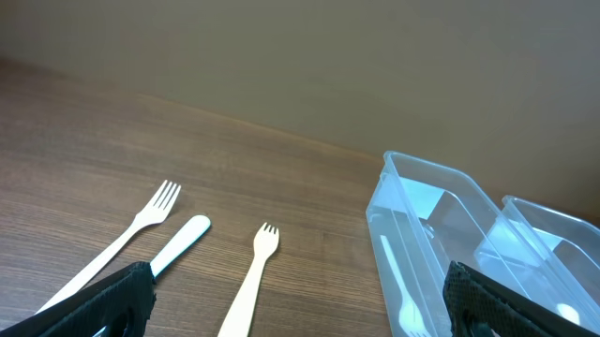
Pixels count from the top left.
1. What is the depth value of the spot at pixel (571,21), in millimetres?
513 mm
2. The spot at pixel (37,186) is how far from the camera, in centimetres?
31.8 cm
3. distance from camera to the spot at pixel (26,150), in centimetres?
36.0 cm
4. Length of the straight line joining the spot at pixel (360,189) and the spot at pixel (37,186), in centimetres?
42.5 cm
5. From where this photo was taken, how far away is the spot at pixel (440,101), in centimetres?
59.0 cm
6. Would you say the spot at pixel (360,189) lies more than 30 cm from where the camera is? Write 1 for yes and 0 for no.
1
